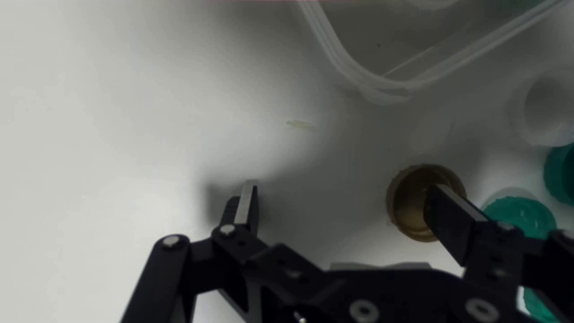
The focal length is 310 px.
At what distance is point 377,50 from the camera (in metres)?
0.16

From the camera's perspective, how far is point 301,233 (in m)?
0.16

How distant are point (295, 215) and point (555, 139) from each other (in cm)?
14.7

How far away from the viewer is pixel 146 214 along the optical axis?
6.04 inches

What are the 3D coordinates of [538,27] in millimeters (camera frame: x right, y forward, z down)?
(136, 164, -71)

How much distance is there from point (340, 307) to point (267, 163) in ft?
0.31

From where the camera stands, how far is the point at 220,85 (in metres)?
0.15

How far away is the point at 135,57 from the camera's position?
14.7cm

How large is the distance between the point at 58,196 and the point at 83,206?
1.2 cm

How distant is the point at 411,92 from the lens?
0.509ft

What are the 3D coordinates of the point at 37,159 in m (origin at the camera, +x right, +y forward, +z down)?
(-0.117, 0.147, -0.001)

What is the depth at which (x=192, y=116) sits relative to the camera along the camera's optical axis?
15.1 cm

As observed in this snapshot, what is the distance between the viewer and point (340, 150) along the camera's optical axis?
0.522ft

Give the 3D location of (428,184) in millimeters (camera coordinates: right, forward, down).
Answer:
(77, 162, 12)

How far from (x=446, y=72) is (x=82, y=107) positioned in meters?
0.18

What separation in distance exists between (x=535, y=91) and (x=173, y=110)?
190 millimetres

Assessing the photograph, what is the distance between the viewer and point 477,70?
0.533ft

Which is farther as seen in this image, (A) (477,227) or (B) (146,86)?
(B) (146,86)

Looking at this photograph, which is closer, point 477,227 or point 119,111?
point 477,227

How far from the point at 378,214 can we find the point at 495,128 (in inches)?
3.09

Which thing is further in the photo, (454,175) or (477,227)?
(454,175)
